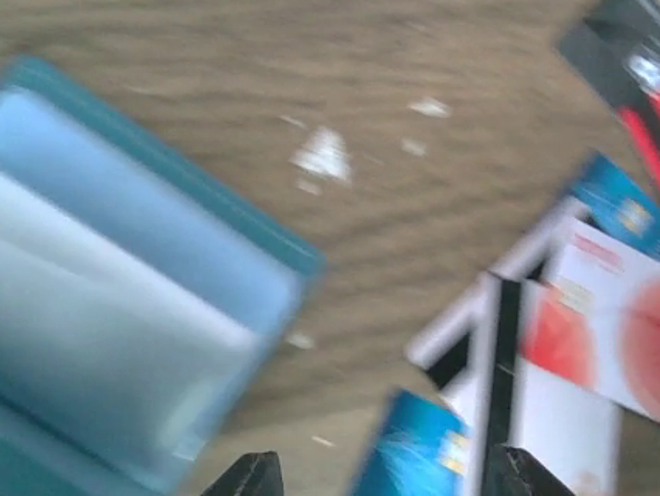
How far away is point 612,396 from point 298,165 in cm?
13.1

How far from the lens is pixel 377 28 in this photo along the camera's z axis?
0.21m

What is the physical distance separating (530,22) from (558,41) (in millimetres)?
13

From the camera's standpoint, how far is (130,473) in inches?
6.17

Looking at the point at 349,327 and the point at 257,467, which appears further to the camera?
the point at 349,327

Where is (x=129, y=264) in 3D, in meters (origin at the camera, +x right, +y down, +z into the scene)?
(-0.052, 0.004, 0.164)

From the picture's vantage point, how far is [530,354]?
0.640ft

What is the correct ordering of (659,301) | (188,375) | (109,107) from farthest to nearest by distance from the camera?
(659,301), (109,107), (188,375)

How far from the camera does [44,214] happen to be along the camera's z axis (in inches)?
6.37

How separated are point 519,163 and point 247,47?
0.329 ft

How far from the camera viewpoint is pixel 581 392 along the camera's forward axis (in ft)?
0.64

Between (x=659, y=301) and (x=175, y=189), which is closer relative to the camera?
(x=175, y=189)

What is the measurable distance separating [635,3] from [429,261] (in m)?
0.14

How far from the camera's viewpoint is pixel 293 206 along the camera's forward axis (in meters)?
0.19

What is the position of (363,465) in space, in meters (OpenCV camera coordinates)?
(0.010, 0.065, 0.180)

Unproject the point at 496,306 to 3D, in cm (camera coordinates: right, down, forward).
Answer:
(5.5, 1.9, 19.7)

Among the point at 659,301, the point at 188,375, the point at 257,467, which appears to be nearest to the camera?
the point at 257,467

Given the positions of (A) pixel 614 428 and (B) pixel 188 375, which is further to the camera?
(A) pixel 614 428

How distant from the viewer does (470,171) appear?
0.21 metres

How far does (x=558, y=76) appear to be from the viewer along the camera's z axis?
0.725 feet

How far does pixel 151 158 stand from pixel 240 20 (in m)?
0.06

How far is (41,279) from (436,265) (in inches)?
4.49

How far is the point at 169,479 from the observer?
15.9 centimetres
